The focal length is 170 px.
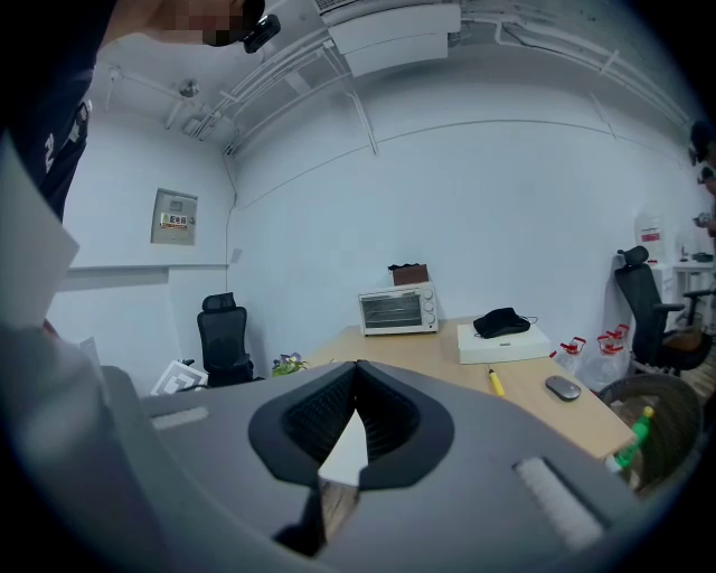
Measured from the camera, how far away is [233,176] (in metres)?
1.66

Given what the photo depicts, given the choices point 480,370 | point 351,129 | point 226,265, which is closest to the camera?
point 480,370

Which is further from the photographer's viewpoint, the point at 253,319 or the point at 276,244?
the point at 253,319

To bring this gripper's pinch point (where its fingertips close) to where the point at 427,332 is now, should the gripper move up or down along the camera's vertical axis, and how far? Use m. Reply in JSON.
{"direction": "down", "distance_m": 0.228}

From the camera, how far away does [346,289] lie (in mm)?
1256

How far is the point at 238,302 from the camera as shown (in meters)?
1.70

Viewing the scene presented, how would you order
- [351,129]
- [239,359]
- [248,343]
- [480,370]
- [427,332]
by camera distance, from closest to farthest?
[480,370]
[427,332]
[239,359]
[351,129]
[248,343]

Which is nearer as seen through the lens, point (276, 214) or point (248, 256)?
point (276, 214)

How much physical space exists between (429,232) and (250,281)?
1769 mm

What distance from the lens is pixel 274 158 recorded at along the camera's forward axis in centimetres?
146.7

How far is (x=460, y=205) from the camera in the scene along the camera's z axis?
953 millimetres

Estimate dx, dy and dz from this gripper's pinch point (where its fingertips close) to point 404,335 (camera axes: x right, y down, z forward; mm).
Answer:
(259, 246, 775)

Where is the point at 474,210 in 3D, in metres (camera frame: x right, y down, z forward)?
(0.754, -0.449, 0.923)

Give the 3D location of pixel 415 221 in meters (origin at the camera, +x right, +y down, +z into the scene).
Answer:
(0.381, -0.396, 1.060)

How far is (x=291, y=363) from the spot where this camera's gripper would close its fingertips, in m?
0.42

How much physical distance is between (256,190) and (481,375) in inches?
89.51

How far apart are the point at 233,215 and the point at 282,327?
1431 millimetres

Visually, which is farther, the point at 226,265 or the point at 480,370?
the point at 226,265

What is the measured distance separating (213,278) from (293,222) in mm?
1069

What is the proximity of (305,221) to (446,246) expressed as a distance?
1106 mm

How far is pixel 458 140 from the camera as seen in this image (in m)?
0.90

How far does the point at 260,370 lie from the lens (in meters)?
1.69

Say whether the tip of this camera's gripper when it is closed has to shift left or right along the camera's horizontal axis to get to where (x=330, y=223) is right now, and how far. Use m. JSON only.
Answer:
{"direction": "left", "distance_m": 0.209}

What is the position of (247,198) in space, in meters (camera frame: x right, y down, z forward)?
(-1.262, -0.935, 1.623)

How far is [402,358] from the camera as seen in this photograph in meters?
0.63

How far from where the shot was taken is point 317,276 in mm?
1339

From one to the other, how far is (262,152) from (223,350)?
7.010ft
